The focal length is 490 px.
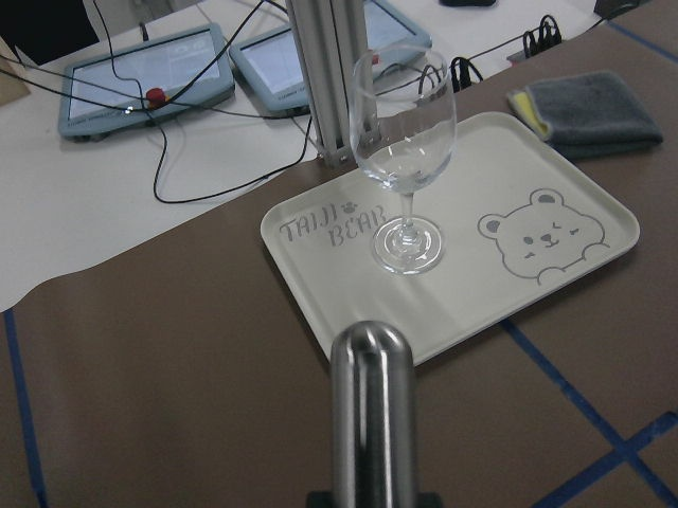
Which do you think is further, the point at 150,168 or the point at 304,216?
the point at 150,168

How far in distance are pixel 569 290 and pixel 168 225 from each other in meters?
0.463

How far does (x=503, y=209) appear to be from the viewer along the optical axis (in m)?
0.460

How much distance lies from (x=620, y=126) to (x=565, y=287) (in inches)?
7.71

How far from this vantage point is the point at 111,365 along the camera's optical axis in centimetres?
43.4

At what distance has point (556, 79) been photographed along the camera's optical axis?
0.540 m

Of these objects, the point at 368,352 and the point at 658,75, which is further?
the point at 658,75

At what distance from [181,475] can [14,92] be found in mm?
816

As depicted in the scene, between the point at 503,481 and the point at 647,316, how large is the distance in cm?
17.1

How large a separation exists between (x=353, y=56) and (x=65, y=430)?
417 mm

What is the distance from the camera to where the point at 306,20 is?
1.426 feet

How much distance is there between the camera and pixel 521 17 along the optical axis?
0.797 metres

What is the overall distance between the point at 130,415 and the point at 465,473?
0.270m

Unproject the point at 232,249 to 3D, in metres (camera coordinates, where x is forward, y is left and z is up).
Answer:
(0.481, 0.104, 0.007)

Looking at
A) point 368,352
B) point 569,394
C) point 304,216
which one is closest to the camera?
point 368,352

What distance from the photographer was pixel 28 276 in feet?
2.041

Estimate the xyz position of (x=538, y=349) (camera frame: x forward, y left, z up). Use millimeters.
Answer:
(384, -155, -72)

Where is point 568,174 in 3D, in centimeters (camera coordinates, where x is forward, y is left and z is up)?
(46.9, -21.8, 7.9)

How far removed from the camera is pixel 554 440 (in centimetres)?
34.8

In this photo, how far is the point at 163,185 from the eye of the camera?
684 mm

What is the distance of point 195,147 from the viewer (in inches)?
28.67

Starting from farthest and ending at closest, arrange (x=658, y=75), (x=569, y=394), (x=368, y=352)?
(x=658, y=75) → (x=569, y=394) → (x=368, y=352)

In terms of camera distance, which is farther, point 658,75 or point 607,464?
point 658,75
